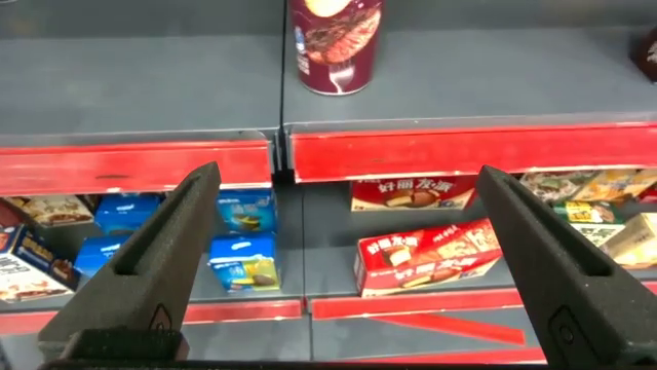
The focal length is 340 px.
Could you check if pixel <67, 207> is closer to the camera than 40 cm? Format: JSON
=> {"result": false}
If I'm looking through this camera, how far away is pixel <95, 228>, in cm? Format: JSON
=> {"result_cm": 60.4}
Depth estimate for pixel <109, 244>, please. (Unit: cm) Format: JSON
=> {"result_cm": 47.7}
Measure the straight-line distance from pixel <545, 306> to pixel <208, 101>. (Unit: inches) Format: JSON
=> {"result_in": 10.9}
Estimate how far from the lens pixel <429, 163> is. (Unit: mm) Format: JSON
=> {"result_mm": 263}
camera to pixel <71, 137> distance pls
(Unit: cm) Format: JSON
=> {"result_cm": 27.6}
